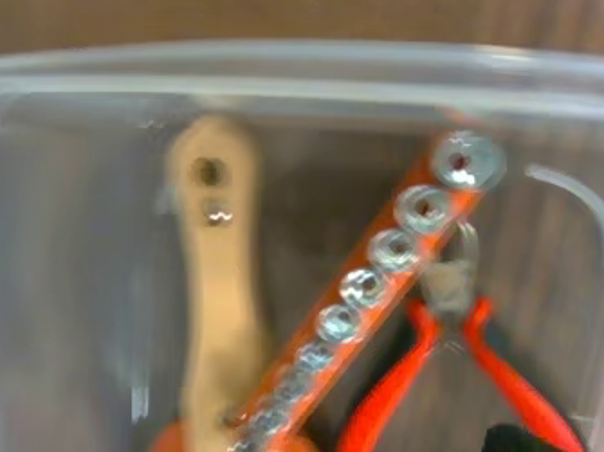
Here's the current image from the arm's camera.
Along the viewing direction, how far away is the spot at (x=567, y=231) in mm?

184

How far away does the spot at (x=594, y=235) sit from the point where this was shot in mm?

183

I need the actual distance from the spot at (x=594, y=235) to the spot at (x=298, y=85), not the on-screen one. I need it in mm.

97

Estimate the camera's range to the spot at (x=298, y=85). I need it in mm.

192

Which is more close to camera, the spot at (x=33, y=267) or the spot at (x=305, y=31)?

spot at (x=305, y=31)

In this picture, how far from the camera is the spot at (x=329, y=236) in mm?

199

